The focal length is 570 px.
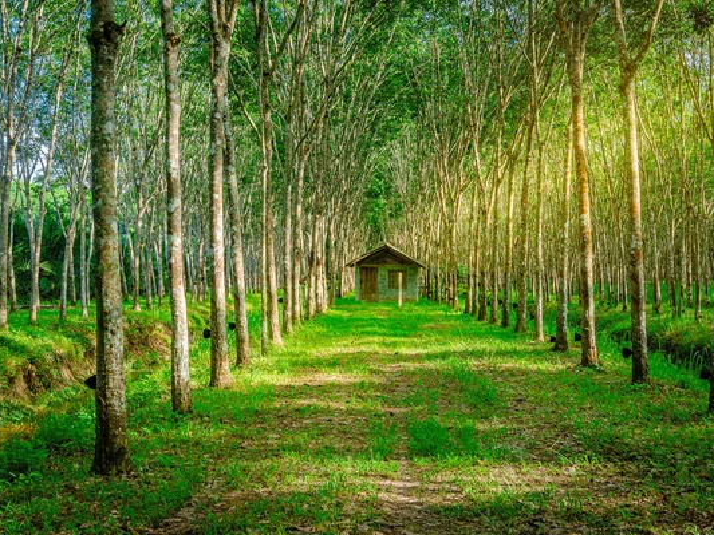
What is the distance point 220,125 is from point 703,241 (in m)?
22.3

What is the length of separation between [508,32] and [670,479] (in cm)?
1963

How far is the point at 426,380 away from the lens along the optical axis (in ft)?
41.5

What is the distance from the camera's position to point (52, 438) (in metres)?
8.51

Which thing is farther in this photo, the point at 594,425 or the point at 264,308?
the point at 264,308

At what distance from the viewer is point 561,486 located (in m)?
6.22

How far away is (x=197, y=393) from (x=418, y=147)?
120 feet

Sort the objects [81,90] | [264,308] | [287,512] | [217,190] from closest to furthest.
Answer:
[287,512] < [217,190] < [264,308] < [81,90]

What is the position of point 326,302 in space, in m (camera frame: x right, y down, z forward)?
(-2.05, 2.37, 38.27)

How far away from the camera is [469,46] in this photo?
26.0 m

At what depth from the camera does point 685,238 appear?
24.2m

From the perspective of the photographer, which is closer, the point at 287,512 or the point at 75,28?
the point at 287,512

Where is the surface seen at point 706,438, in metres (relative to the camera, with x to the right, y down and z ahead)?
(4.81, 2.35, 7.77)

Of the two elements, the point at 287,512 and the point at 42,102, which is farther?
the point at 42,102

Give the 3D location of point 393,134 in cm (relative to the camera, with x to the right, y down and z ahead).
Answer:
(256, -941, 4033)

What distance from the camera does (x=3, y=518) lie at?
5.55 meters

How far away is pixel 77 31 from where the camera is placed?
1908 centimetres

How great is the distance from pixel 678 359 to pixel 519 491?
14186 mm

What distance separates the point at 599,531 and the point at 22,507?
5487mm

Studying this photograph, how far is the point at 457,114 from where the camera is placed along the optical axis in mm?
31738

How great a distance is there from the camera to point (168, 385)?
40.1ft

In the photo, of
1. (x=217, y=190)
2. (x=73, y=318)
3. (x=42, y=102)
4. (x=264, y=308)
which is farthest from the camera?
(x=42, y=102)

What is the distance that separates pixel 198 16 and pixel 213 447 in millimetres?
19055
